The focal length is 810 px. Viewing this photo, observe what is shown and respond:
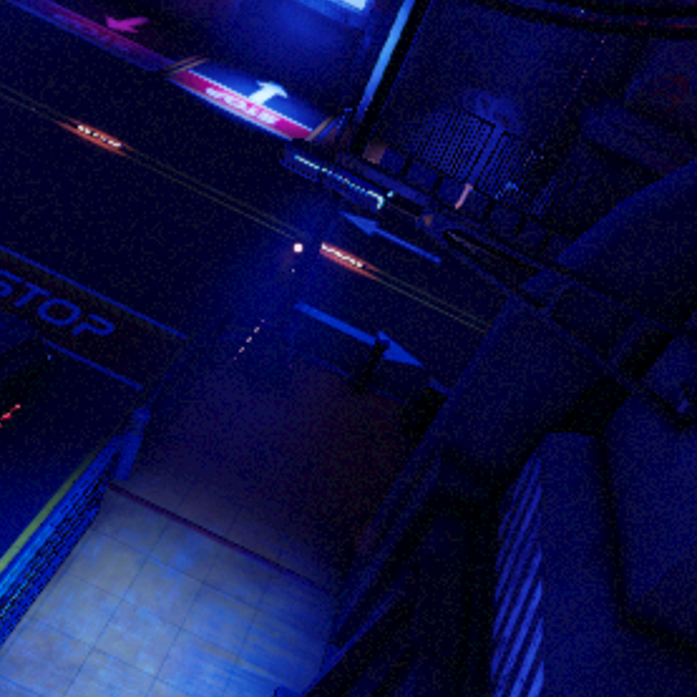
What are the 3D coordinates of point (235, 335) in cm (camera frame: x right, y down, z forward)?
(-196, -19, 1380)

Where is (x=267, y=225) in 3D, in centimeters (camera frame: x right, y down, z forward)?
(-186, -277, 1845)

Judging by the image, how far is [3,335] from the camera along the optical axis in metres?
9.63

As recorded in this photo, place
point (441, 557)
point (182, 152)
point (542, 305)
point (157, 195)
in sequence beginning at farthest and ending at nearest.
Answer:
point (182, 152)
point (157, 195)
point (441, 557)
point (542, 305)

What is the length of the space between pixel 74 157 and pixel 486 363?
486 inches

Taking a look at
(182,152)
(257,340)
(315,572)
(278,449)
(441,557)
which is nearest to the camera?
(441,557)

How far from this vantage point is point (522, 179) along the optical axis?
81.0ft

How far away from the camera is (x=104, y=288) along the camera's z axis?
1369 centimetres

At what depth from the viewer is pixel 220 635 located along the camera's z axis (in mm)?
8766

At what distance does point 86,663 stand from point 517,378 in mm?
5113

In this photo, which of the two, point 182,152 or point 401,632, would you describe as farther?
point 182,152

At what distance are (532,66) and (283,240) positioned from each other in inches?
458

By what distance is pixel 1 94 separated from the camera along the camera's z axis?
18253mm

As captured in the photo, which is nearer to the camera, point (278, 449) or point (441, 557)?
point (441, 557)

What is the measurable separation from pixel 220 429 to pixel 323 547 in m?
2.38

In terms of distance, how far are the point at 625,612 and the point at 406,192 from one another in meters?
3.02

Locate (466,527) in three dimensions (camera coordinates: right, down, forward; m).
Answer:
(1.14, 1.75, 7.81)

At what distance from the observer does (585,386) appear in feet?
25.1

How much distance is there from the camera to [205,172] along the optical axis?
19402mm

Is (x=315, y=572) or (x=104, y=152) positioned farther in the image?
(x=104, y=152)

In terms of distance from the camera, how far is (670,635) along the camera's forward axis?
5141 mm

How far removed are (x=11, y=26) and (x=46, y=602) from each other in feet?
62.1

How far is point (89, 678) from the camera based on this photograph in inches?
304
